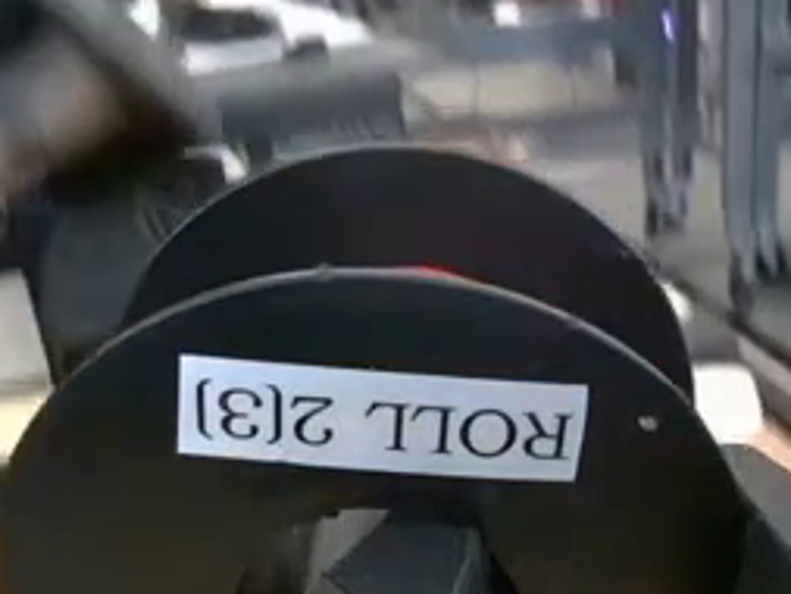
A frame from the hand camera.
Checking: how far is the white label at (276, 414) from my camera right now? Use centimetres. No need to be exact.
9 centimetres
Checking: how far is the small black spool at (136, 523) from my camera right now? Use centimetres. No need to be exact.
9 centimetres
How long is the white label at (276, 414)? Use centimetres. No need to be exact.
3 centimetres
